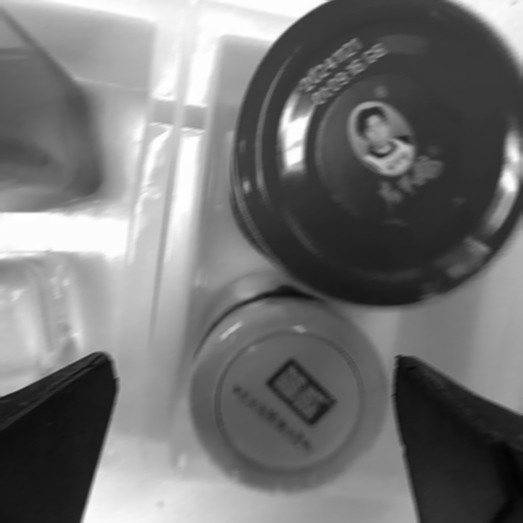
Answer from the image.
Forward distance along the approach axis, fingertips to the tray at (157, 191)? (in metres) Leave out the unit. 0.048
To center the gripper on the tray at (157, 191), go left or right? left
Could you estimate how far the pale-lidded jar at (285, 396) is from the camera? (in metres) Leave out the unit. 0.150
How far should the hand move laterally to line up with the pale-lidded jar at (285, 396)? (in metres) 0.010 to the right
